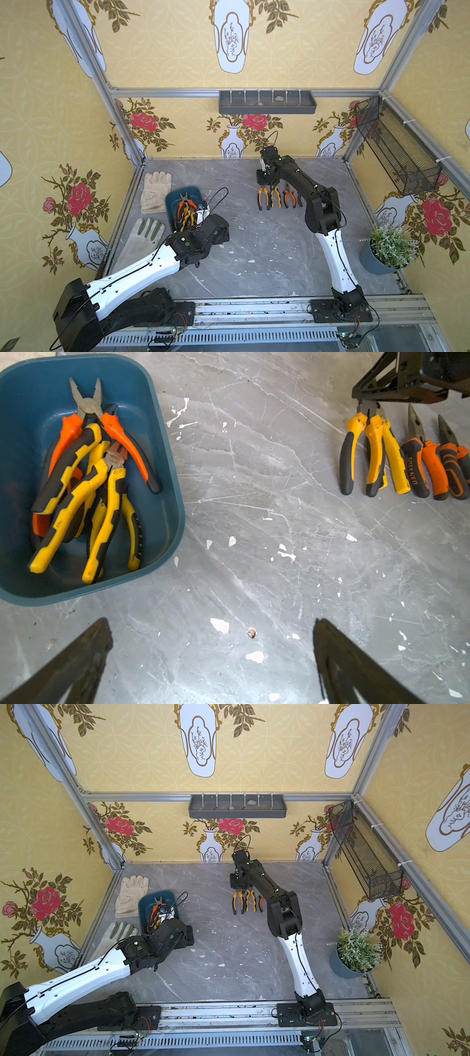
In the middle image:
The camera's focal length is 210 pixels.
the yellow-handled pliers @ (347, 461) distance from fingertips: 12.2 inches.
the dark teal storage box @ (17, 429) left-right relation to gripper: Left.
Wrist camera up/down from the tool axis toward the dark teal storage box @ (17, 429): Up.
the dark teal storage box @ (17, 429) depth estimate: 9.1 inches.
